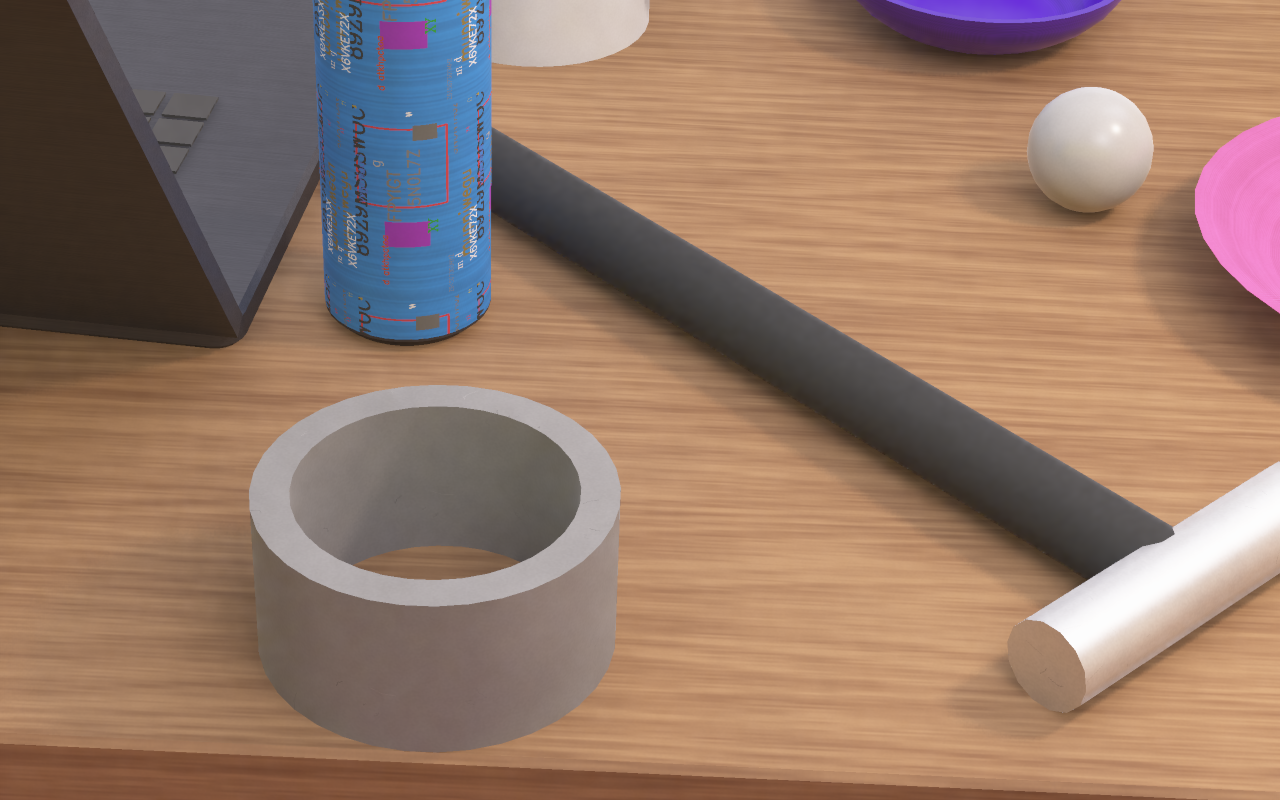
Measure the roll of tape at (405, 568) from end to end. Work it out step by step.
True size ≈ 9.4 cm
Endpoints: (253, 568), (617, 568)
Size in the image = 617 - 253 = 364 px
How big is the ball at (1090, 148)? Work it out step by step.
True size ≈ 4.2 cm
Endpoints: (1039, 187), (1140, 112)
Size in the image = √((1140 - 1039)² + (187 - 112)²) = 126 px
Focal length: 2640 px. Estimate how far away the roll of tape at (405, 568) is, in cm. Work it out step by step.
Distance = focal length · true size / size in the image = 2640 · 9.4 / 364 = 68.2 cm
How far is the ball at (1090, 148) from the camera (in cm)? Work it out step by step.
Distance = focal length · true size / size in the image = 2640 · 4.2 / 126 = 88.0 cm
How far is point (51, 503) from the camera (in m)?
0.757
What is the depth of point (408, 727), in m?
0.672
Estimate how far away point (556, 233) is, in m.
0.862
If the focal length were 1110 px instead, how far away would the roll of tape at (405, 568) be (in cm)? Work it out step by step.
Distance = focal length · true size / size in the image = 1110 · 9.4 / 364 = 28.7 cm
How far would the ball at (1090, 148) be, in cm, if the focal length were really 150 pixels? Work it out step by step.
Distance = focal length · true size / size in the image = 150 · 4.2 / 126 = 5.0 cm
